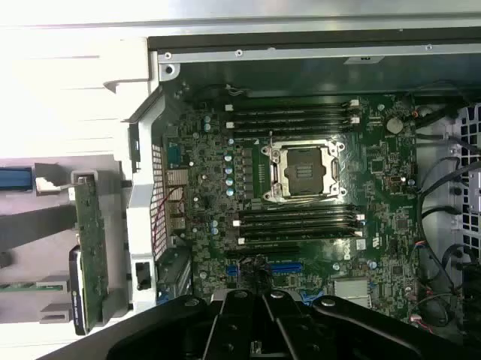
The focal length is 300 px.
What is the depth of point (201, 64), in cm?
21.3
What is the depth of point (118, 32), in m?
0.365
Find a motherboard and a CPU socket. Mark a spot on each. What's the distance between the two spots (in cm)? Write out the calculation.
Motherboard: at (293, 190), depth: about 35.9 cm
CPU socket: at (304, 166), depth: about 35.8 cm
Gap in the image plane: about 3.2 cm
Depth gap = 35.9 - 35.8 = 0.1 cm
Total distance = sqrt(gap in the image plane^2 + depth gap^2) = sqrt(3.2^2 + 0.1^2) = 3.2 cm
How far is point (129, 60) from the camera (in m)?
0.204
